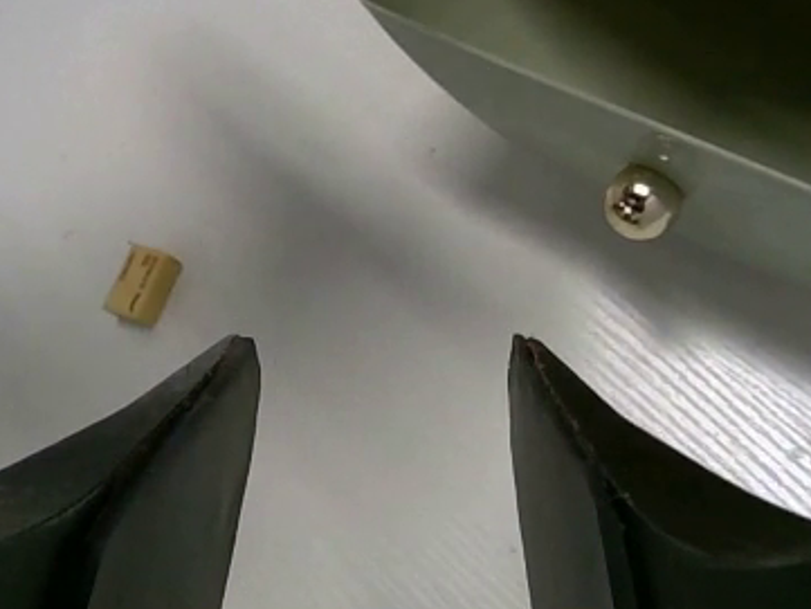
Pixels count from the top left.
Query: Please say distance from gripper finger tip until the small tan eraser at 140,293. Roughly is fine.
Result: 0.26 m
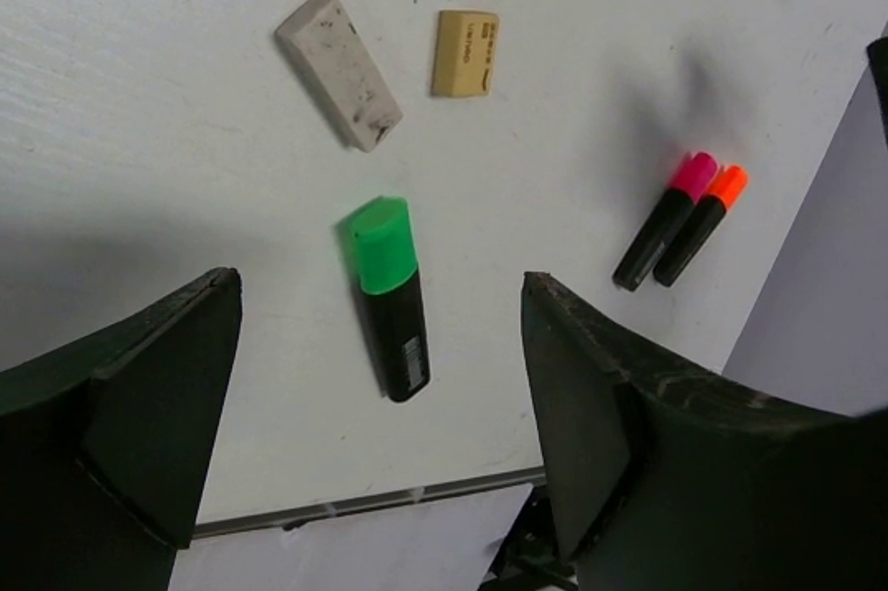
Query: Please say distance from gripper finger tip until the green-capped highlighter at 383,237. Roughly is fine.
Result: 0.10 m
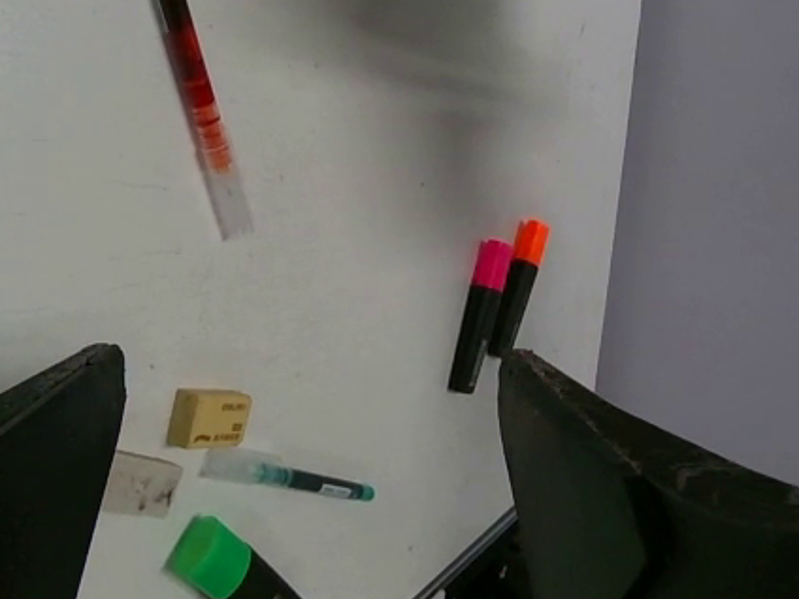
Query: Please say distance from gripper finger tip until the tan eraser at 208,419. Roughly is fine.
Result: 0.16 m
